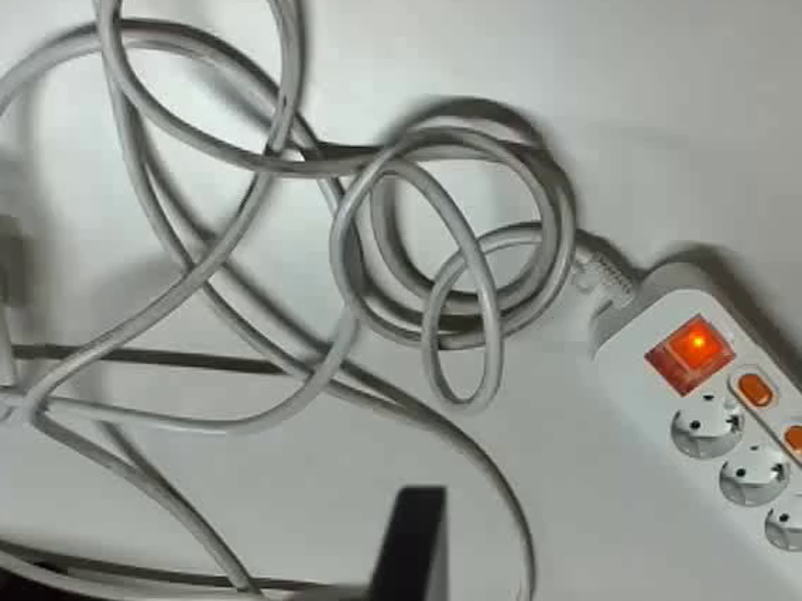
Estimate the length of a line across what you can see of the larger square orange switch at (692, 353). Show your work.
Real size: about 3.5 cm
Endpoints: (665, 377), (718, 333)
Size in the image = sqrt((718 - 665)^2 + (377 - 333)^2) = 69 px
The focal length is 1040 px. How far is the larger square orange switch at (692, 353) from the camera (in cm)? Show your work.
Depth = focal length * real size / size in the image = 1040 * 3.5 / 69 = 52.8 cm
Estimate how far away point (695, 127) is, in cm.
50.2
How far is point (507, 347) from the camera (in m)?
0.561
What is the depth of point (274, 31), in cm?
47.4
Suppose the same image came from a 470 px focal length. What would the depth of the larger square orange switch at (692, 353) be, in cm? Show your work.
Depth = focal length * real size / size in the image = 470 * 3.5 / 69 = 23.8 cm
